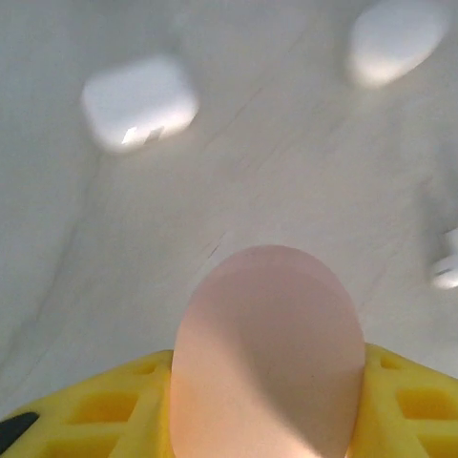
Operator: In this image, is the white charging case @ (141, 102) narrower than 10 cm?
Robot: yes
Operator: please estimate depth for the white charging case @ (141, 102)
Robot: 20.2 cm
